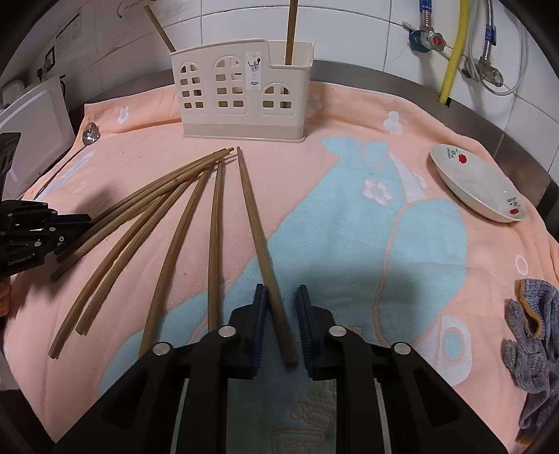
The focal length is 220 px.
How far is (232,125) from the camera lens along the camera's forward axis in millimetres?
262

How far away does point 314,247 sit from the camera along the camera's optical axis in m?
0.154

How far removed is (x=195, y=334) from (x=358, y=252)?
123 millimetres

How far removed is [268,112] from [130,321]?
10.47 inches

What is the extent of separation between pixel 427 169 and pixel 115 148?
1.735 ft

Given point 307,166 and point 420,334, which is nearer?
point 420,334

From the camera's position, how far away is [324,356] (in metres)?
0.067

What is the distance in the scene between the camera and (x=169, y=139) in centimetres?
28.7

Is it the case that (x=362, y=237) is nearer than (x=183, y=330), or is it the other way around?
(x=183, y=330)

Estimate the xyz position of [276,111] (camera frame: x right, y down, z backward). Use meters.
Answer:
(-0.003, -0.159, -0.240)

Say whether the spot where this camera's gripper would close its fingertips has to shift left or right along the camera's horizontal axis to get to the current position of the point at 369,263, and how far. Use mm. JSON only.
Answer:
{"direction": "right", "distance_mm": 64}

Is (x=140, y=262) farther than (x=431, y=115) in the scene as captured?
No

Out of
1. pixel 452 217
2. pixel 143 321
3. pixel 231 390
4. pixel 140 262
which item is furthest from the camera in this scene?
pixel 452 217

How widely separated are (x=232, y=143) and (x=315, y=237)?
7.49 inches

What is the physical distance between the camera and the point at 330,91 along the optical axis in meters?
0.282

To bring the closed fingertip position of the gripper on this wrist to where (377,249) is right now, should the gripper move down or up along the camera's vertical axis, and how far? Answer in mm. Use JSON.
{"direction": "up", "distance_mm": 27}

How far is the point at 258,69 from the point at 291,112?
7.1cm

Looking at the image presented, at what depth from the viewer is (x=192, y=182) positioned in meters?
0.206

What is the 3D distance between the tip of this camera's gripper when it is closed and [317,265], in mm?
34

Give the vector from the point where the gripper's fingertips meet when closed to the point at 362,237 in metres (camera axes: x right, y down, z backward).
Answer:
(0.065, -0.037, -0.032)

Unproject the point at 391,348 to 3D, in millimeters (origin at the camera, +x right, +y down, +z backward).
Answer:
(41, 40, -63)

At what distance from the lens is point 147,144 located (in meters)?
0.284

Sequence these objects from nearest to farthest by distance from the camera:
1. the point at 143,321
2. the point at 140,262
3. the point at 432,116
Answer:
the point at 143,321 → the point at 140,262 → the point at 432,116

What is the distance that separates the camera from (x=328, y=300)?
12.6cm

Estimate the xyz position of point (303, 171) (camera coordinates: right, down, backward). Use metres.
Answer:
(0.026, -0.070, -0.221)

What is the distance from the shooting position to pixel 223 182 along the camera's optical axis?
0.671 feet

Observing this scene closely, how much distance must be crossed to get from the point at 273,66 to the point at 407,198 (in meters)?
0.212
